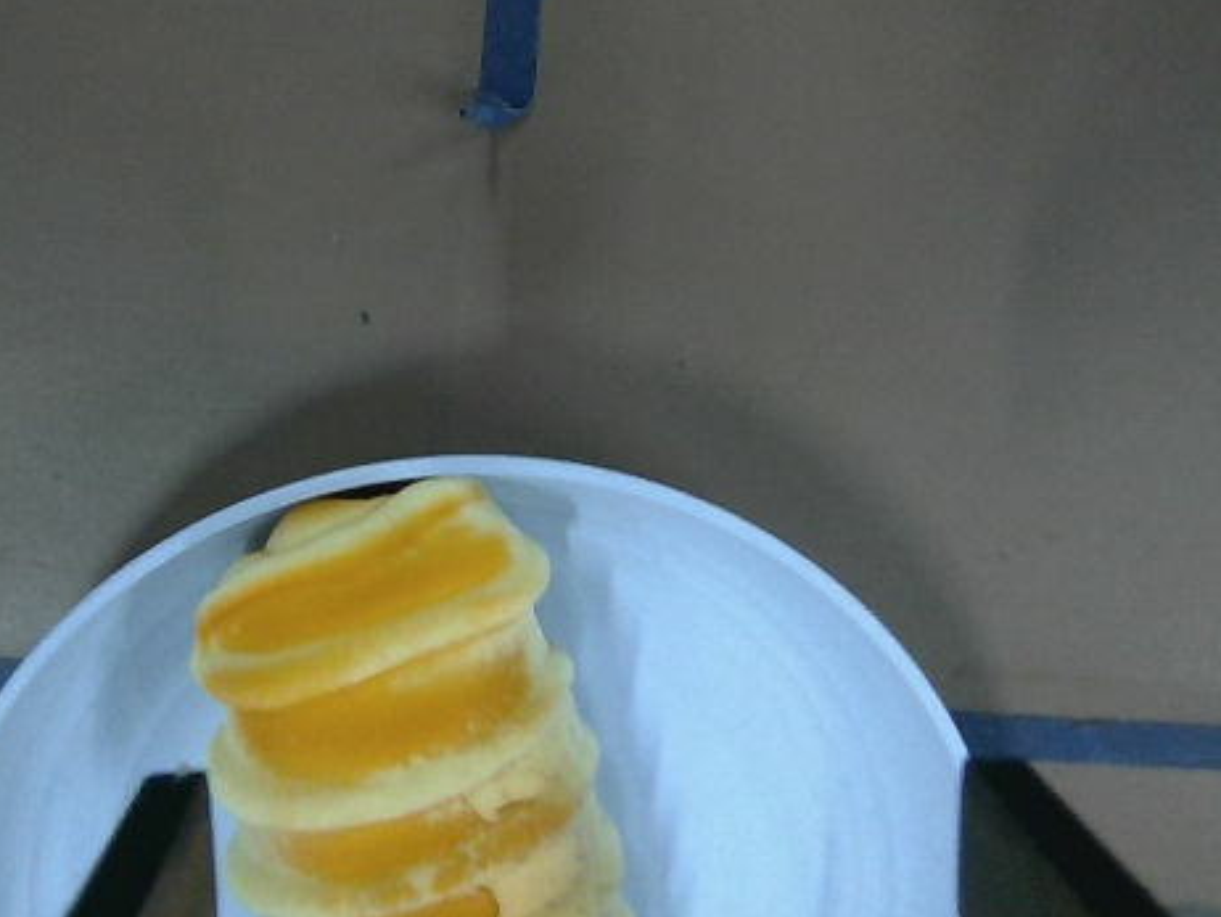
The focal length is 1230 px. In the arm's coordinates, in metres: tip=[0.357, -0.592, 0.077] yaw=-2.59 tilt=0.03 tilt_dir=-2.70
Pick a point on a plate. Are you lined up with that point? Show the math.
Plate: pixel (783, 751)
Spot straight below the gripper: (549, 656)
Offset right in the picture ≈ 0.048 m
Offset up in the picture ≈ -0.033 m
Picture right, in the arm's axes = (cos(yaw), sin(yaw)) = (cos(-2.59), sin(-2.59)) = (-0.852, -0.524)
Picture up, in the arm's axes = (-sin(yaw), cos(yaw)) = (0.524, -0.852)
Move = offset right · picture right + offset up · picture up = 0.048 · (-0.852, -0.524) + (-0.033) · (0.524, -0.852) = (-0.058, 0.003) m
Goal = tip + move = (0.357, -0.592) + (-0.058, 0.003) = (0.299, -0.589) m
Distance to move = √((-0.058)² + 0.003²) = 0.058 m
Lined up (within 0.02 m)? 0.058 ≥ 0.02, so no
